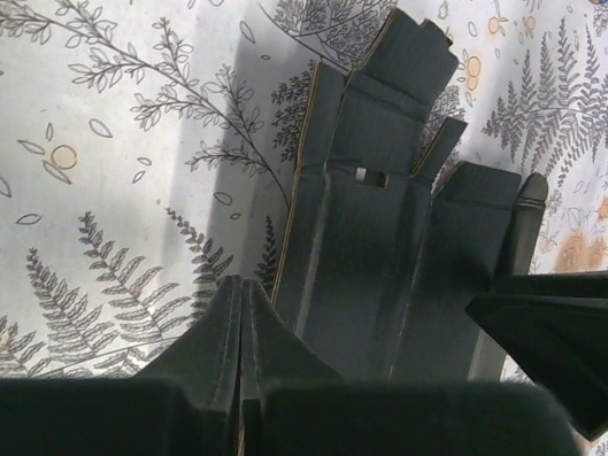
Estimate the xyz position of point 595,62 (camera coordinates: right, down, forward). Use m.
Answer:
(0.185, -0.106, 0.333)

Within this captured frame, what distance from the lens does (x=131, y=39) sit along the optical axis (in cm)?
14.7

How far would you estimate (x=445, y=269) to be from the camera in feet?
0.912

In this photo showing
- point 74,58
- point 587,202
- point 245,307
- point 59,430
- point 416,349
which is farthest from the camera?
point 587,202

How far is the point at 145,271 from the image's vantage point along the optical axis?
0.168m

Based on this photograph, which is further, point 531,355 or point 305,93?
point 531,355

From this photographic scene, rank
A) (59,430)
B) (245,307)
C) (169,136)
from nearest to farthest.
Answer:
(59,430)
(245,307)
(169,136)

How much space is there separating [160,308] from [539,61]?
9.86 inches

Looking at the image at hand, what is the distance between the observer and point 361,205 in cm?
22.1

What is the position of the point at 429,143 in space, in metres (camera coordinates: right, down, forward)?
(0.060, -0.041, 0.247)

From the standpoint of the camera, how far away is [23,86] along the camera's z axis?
13.1cm

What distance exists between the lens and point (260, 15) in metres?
0.173

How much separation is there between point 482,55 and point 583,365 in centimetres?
15.8

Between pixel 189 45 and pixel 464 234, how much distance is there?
7.41 inches

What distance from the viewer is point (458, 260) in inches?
11.20

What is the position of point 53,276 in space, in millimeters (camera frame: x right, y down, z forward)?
(-79, 15, 148)

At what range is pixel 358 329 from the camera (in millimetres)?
242

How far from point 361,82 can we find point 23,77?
0.126 m

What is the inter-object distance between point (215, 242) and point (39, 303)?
0.064 m

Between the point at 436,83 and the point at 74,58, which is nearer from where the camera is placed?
the point at 74,58

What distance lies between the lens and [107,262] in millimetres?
158

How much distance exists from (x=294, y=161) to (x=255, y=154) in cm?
1.9

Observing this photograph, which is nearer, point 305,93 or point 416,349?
point 305,93
